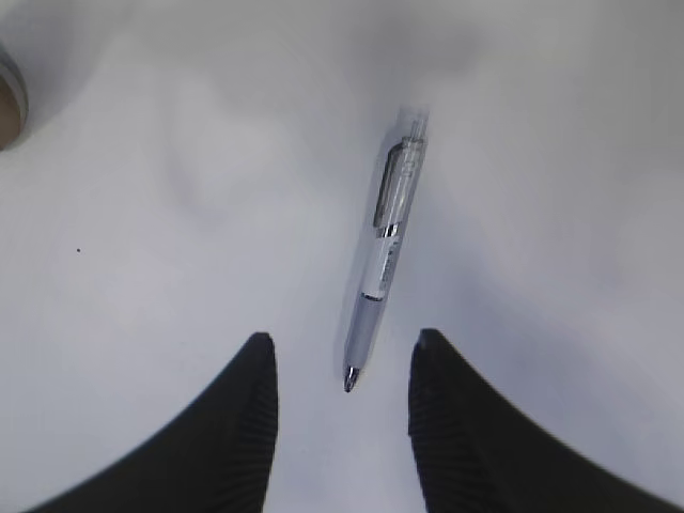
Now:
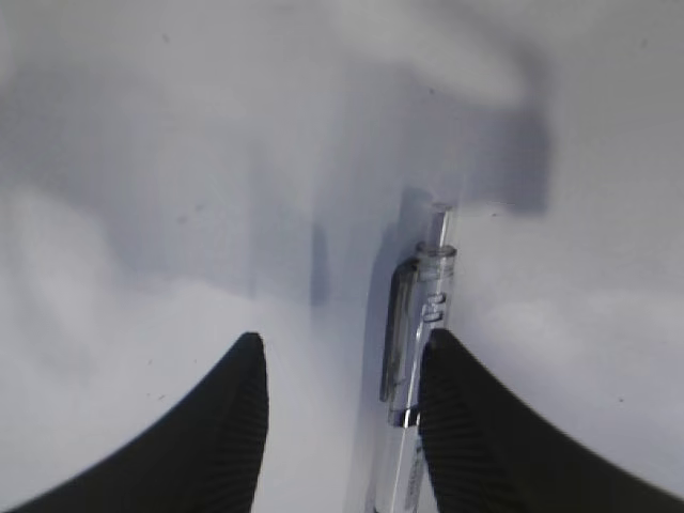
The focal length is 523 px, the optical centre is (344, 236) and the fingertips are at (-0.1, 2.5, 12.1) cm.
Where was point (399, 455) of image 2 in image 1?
[379, 253]
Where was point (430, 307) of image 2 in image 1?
[406, 169]
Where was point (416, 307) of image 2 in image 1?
[398, 167]
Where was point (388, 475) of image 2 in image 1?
[372, 266]
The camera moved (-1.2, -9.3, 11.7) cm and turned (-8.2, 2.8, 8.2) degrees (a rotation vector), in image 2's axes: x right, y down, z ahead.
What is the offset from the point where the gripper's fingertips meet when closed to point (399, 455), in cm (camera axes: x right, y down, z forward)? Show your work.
Same point in image 1: (379, 253)
Lens distortion: small
Corrected for the turn = (379, 253) rotated by (8.2, -2.8, -8.2) degrees = (350, 175)
Parallax in y = 175 - 455 = -280 px
Pixels from centre = 175 - 236 = -61 px
Depth = (focal length · move down - pixels from centre · move ahead) / parallax = (523 · (-9.3) - (-61) · 11.7) / (-280) = (-4863.9 - (-713.7)) / (-280) = -4150.2 / (-280) = 14.8 cm
Right of the camera = (x - centre x) · depth / focal length = (399 - 344) · 14.8 / 523 = 1.6 cm
Down from the camera = (y - centre y) · depth / focal length = (455 - 236) · 14.8 / 523 = 6.2 cm
From the fingertips = (right, down, depth) - fingertips = (1.6, 6.2, 14.8) - (-0.1, 2.5, 12.1) = (1.7, 3.7, 2.7) cm
Between the fingers? no
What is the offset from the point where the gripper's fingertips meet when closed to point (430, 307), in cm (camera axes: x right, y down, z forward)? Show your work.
Same point in image 1: (406, 169)
Lens distortion: small
Corrected for the turn = (406, 169) rotated by (8.2, -2.8, -8.2) degrees = (366, 85)
Parallax in y = 85 - 307 = -222 px
Pixels from centre = 85 - 236 = -151 px
Depth = (focal length · move down - pixels from centre · move ahead) / parallax = (523 · (-9.3) - (-151) · 11.7) / (-222) = (-4863.9 - (-1766.7)) / (-222) = -3097.2 / (-222) = 14.0 cm
Right of the camera = (x - centre x) · depth / focal length = (430 - 344) · 14.0 / 523 = 2.3 cm
Down from the camera = (y - centre y) · depth / focal length = (307 - 236) · 14.0 / 523 = 1.9 cm
From the fingertips = (right, down, depth) - fingertips = (2.3, 1.9, 14.0) - (-0.1, 2.5, 12.1) = (2.4, -0.6, 1.9) cm
Between the fingers? no
